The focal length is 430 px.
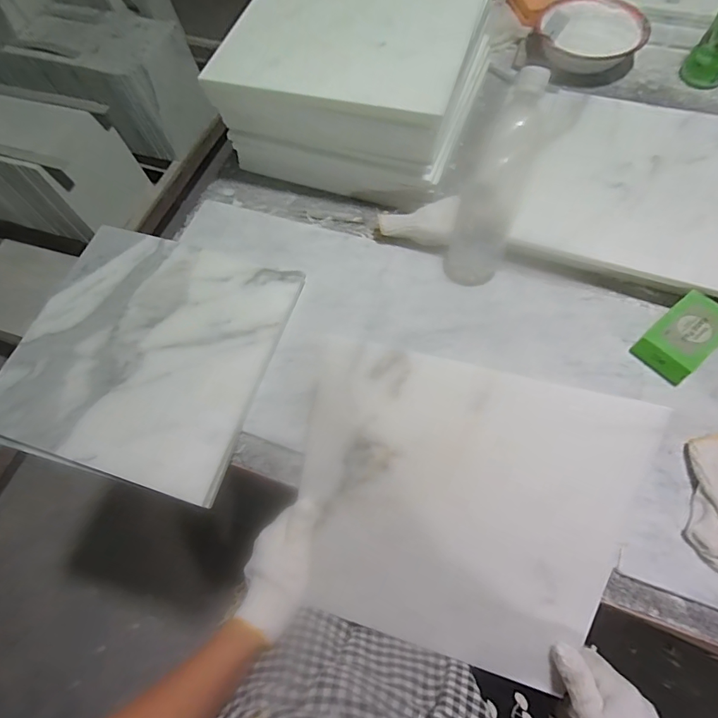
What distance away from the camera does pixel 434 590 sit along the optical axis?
0.445 m

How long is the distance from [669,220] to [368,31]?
0.431 metres

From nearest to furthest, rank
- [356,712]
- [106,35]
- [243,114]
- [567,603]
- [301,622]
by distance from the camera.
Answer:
[356,712] → [567,603] → [301,622] → [243,114] → [106,35]

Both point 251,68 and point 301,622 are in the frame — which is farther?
point 251,68

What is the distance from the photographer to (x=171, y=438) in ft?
1.466

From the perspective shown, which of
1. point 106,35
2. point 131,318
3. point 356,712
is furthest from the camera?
point 106,35

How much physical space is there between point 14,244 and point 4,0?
77.6cm

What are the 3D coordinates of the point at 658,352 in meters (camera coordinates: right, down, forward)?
(0.319, -0.004, 0.483)

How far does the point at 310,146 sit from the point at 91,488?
43.27 inches

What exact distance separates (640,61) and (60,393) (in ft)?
3.284

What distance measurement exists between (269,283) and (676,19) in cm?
82.5

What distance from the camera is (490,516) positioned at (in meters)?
0.420

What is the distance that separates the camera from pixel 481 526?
422 mm

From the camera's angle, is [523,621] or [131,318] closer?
[523,621]

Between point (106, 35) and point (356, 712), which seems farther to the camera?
point (106, 35)

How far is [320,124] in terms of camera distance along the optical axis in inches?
22.28

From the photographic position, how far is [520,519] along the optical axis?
415 millimetres

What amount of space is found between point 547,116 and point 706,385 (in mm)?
414

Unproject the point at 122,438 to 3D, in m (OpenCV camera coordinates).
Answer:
(-0.256, 0.087, 0.449)

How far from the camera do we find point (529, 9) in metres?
0.796

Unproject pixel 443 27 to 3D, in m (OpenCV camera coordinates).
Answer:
(0.101, -0.402, 0.564)

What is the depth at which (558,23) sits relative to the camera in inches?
28.03

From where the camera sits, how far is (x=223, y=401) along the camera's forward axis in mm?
477
